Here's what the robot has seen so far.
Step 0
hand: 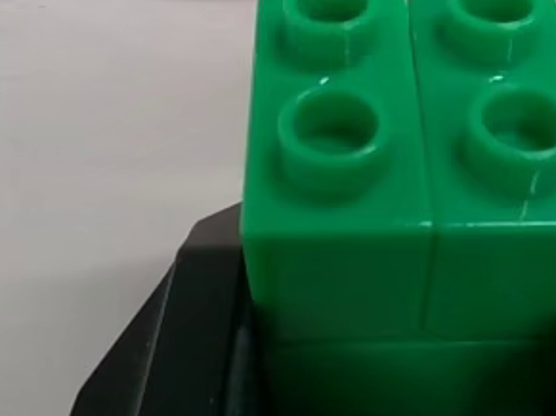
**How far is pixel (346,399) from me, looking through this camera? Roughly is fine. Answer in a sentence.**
The camera is separated from pixel (346,399) by 8 cm.

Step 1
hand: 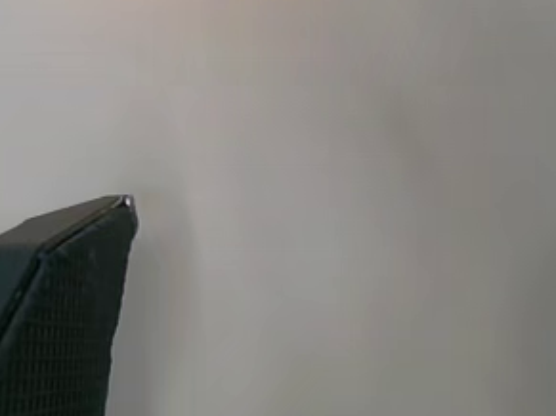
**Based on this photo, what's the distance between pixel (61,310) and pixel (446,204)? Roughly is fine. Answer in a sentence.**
Pixel (61,310) and pixel (446,204) sit about 5 cm from each other.

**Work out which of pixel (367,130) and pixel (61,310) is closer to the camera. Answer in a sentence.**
Of the two, pixel (367,130) and pixel (61,310), the one nearest the camera is pixel (61,310).

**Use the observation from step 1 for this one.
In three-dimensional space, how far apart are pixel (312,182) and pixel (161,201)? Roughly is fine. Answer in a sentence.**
Measured point to point, pixel (312,182) and pixel (161,201) are 2 cm apart.

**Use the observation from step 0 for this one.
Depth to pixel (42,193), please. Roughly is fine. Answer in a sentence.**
Measured from the camera, pixel (42,193) is 10 cm away.

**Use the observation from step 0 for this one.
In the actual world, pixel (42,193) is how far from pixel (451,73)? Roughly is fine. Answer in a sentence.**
Pixel (451,73) lies at a distance from pixel (42,193) of about 6 cm.

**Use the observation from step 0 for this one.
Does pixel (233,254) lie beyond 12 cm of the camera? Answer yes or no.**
no

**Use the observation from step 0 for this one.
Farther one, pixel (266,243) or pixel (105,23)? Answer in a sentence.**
Given pixel (266,243) and pixel (105,23), the farther one from the lens is pixel (105,23).

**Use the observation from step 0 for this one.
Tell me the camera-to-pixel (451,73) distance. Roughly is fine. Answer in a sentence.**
From where the picture was taken, pixel (451,73) is about 7 cm away.

